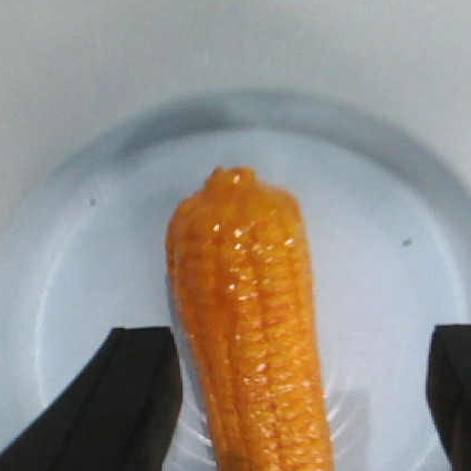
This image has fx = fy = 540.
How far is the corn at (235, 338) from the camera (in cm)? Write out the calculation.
Real size ≈ 3.7 cm
Edges: (190, 344), (314, 329)
Size in pixels = √((314 - 190)² + (344 - 329)²) = 125 px
Depth = focal length × real size / size in pixels = 540 × 3.7 / 125 = 16.0 cm
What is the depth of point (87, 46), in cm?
17.9
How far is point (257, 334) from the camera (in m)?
0.155
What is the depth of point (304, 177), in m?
0.191
